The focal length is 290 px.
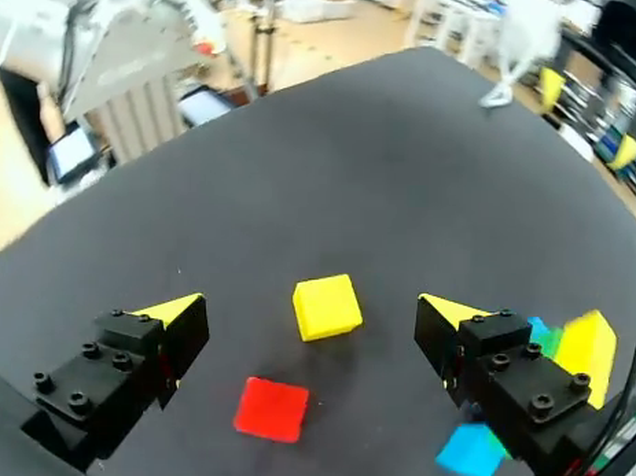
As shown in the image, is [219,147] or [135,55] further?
[135,55]

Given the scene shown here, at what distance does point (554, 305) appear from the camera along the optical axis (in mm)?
202

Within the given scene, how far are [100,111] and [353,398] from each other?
55.2 cm

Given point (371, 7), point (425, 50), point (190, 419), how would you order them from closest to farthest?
1. point (190, 419)
2. point (425, 50)
3. point (371, 7)

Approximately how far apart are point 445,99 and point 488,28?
3110mm

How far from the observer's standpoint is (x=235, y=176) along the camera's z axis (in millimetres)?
226

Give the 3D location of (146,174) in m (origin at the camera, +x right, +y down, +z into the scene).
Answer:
(-0.147, -0.049, 0.212)

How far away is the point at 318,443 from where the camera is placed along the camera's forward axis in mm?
137

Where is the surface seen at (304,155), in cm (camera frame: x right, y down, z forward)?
(-1.2, -7.3, 24.9)

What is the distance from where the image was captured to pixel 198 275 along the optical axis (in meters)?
0.18

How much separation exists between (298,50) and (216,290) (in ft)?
7.81

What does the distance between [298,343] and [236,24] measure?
10.079 ft

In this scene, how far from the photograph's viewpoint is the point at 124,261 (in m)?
0.17

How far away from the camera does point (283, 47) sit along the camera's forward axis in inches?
78.01

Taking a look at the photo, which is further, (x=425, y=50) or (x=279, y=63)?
(x=279, y=63)

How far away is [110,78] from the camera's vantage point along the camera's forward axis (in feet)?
1.07

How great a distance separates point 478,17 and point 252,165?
225.6 centimetres

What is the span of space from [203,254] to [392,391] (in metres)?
0.15

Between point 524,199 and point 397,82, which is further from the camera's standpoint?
point 397,82

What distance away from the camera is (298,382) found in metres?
0.16

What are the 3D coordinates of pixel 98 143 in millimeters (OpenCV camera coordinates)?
(-728, -281, 716)

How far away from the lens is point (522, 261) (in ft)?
0.73

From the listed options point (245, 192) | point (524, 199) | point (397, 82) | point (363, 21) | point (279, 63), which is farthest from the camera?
point (363, 21)
